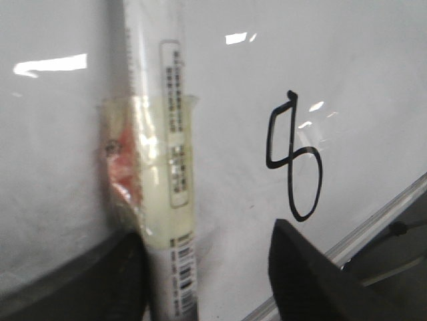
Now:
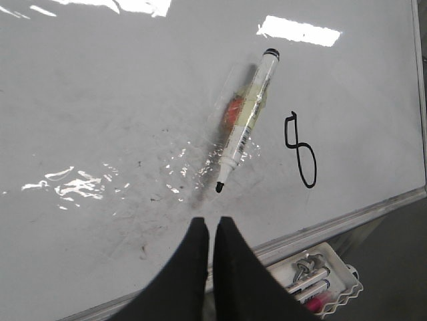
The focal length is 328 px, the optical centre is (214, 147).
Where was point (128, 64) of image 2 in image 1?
out of view
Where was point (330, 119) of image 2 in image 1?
[364, 86]
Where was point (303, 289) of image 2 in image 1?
hidden
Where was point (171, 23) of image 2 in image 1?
out of view
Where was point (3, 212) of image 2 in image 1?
out of view
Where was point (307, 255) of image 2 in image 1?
hidden
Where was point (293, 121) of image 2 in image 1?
[288, 111]
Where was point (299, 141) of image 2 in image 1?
[297, 147]
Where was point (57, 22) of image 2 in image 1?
out of view
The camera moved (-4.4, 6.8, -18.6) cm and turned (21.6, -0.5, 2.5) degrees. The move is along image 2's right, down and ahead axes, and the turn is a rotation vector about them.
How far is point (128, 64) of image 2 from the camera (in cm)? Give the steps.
Match in image 1: out of view, so can't triangulate
Depth by eye ~ 22.4 cm
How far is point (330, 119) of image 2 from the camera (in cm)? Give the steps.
Match in image 1: (364, 86)
Lens distortion: small
Corrected for the turn = (364, 86) rotated by (-21.6, 0.5, -2.5) degrees = (367, 204)
Parallax in y = 204 - 119 = 85 px
Pixels from centre = 204 - 147 = 57 px
Depth = (focal length * move down - pixels from centre * move ahead) / parallax = (328 * 6.8 - 57 * (-18.6)) / 85 = (2230.4 - (-1060.2)) / 85 = 3290.6 / 85 = 38.7 cm
